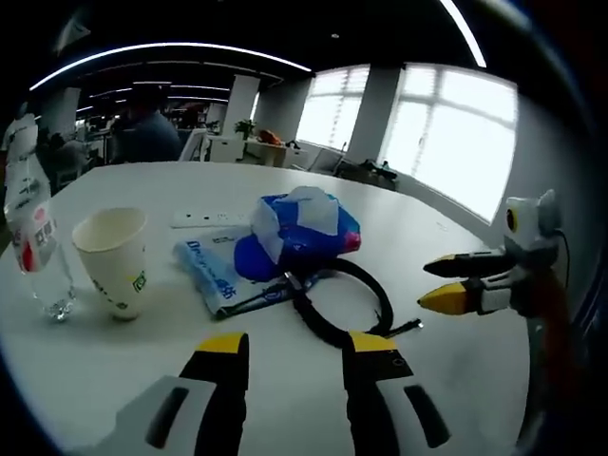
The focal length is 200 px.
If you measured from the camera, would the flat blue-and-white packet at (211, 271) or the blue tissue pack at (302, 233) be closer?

The flat blue-and-white packet.

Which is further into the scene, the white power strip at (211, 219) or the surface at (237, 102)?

The surface at (237, 102).

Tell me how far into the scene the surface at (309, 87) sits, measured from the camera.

360.3 cm.

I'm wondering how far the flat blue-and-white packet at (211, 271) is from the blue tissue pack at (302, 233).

11.0 cm.

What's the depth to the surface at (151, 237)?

23.3 cm.

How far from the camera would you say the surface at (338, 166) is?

253.7 cm.

